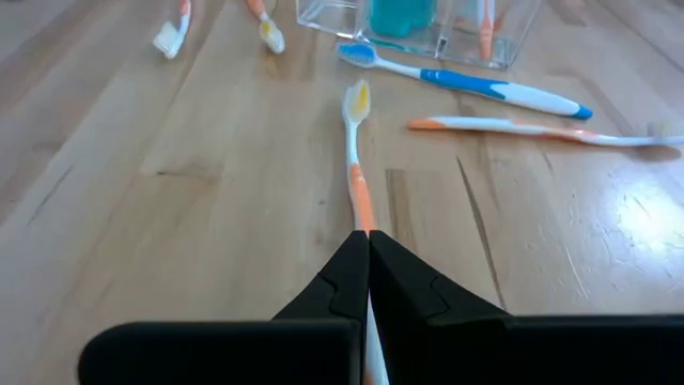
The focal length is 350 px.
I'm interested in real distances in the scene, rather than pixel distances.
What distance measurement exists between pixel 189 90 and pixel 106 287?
0.14 metres

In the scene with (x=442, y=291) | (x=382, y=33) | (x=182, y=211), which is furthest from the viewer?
(x=382, y=33)

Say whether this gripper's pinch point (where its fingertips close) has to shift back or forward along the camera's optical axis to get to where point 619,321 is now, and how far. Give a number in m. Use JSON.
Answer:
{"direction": "back", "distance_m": 0.073}

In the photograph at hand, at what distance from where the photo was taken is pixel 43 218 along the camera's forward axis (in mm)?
157

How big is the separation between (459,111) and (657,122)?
0.469 feet

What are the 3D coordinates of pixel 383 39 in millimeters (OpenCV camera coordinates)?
(35, -123, 285)

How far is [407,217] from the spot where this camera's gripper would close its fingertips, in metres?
0.07

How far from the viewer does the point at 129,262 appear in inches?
5.78

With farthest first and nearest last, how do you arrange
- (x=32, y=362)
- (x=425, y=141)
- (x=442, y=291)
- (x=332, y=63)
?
1. (x=332, y=63)
2. (x=425, y=141)
3. (x=32, y=362)
4. (x=442, y=291)

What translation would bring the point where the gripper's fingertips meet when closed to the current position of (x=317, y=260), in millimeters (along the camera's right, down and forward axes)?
(-20, 13, 45)

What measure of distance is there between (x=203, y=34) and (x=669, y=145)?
34.2cm

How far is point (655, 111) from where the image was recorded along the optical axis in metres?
0.25

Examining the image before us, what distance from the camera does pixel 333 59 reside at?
265mm

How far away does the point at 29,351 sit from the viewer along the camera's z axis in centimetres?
12.2

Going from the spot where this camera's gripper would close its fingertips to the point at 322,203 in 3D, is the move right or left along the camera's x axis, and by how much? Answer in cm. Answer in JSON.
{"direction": "left", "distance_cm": 1.9}

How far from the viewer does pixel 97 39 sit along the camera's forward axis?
26.2 centimetres

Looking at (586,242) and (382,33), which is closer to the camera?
(586,242)

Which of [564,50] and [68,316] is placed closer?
[68,316]

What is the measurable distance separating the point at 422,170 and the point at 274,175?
3.22 inches

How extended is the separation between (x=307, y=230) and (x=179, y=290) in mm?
59

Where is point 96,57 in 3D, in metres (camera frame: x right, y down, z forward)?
(-0.174, -0.094, 0.246)

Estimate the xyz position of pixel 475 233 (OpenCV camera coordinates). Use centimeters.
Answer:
(6.6, 2.2, 16.9)

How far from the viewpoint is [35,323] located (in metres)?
0.13

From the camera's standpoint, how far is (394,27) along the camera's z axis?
11.00 inches

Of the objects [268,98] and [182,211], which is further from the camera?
[268,98]

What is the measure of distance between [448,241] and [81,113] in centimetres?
22.1

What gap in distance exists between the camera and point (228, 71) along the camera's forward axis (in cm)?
24.5
